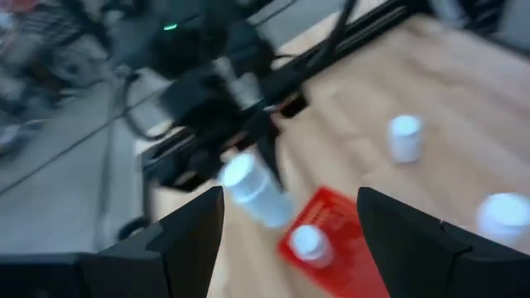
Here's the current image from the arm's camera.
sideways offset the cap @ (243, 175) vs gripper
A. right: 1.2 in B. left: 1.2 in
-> B
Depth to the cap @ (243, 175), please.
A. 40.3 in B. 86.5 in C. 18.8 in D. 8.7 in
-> D
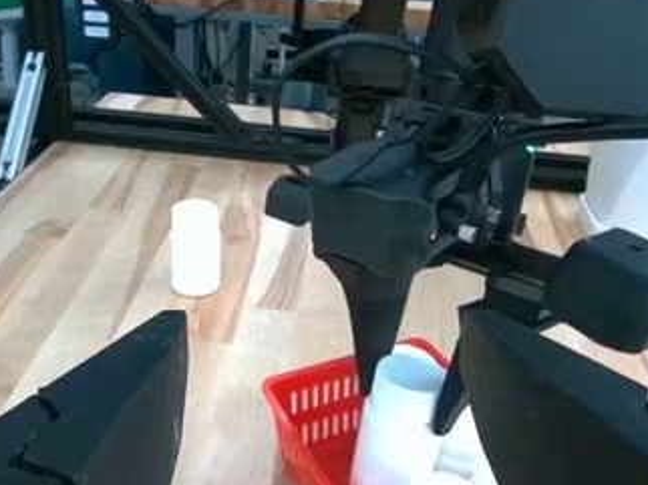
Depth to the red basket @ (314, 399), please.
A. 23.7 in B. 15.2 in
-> B
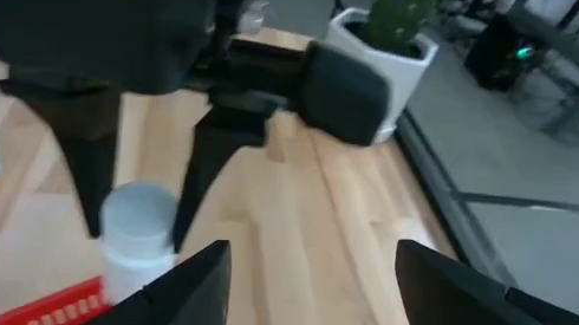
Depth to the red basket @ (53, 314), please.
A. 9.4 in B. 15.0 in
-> A
